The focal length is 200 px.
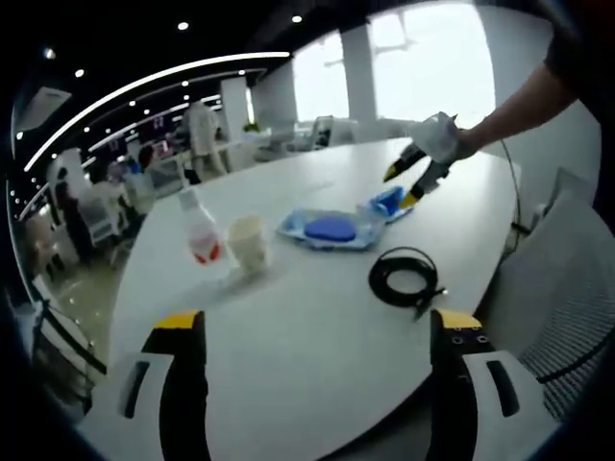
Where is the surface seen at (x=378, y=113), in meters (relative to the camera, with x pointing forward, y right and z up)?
(2.596, 0.930, 1.699)

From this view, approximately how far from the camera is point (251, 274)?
0.34 metres

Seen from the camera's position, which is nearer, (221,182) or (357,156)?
(221,182)

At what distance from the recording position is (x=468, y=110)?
1.50 meters

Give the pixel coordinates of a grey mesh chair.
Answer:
(567, 288)

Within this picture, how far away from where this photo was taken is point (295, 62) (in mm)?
3535

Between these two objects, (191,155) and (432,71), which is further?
(191,155)

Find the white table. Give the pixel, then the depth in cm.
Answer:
(288, 365), 19.8 cm

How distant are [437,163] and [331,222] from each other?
25.3cm

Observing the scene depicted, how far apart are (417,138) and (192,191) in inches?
13.33

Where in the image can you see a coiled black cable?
(405, 274)

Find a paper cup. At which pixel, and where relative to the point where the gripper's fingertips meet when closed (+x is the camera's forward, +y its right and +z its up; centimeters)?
[247, 242], offset (17.4, -10.1, 2.8)

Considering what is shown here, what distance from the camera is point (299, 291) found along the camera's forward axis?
0.30 metres

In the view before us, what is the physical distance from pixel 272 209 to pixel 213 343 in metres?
0.41

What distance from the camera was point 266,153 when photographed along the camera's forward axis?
290.2 cm

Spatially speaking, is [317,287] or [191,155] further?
[191,155]

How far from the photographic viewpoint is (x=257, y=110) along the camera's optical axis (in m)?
5.50

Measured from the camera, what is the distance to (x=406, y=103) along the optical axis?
2154 millimetres

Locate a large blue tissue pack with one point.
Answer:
(332,229)

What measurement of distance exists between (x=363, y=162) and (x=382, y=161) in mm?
101

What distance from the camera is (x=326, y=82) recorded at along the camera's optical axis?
125.27 inches

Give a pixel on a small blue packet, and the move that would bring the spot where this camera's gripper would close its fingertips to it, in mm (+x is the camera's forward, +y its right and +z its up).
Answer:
[387,202], offset (346, 177, 113)

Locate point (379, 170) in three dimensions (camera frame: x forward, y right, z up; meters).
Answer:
(0.805, 0.266, 0.241)
